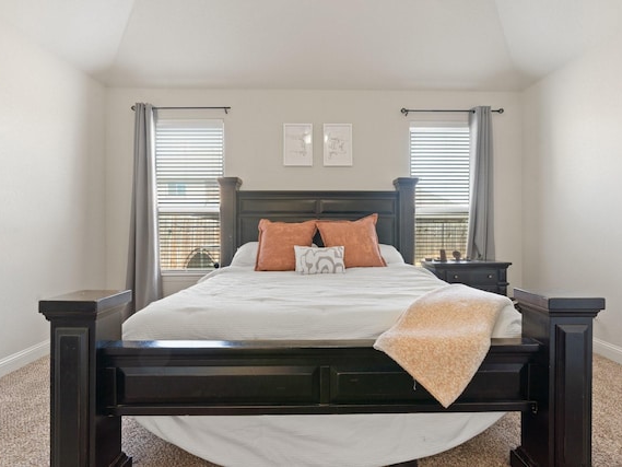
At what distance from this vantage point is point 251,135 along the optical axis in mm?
3919

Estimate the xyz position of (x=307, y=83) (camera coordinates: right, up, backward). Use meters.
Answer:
(-0.03, 1.51, -3.85)

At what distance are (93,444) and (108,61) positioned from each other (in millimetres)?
3521

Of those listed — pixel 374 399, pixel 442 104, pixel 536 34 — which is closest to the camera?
pixel 374 399

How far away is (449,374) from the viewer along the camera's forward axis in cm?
121

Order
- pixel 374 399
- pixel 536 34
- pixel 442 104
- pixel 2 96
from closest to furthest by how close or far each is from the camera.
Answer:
1. pixel 374 399
2. pixel 2 96
3. pixel 536 34
4. pixel 442 104

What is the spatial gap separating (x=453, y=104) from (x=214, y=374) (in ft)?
12.0

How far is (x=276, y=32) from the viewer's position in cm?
346

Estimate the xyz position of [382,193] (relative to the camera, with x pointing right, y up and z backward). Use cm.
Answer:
(70, 40, -372)

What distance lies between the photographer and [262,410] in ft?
4.25

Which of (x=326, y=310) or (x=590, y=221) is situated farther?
(x=590, y=221)

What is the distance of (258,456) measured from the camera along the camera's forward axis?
1.44m

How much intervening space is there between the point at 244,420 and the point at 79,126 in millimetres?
3271

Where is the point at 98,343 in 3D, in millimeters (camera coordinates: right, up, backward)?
(-703, -367, -1282)

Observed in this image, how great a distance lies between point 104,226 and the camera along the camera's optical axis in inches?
154

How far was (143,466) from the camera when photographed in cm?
155

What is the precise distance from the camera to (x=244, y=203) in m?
3.75

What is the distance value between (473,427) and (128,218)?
143 inches

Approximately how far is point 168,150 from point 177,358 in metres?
3.15

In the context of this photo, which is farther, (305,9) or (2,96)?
(305,9)

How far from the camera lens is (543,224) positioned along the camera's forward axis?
3.62m

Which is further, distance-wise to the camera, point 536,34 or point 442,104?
point 442,104

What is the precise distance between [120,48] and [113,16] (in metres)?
0.34
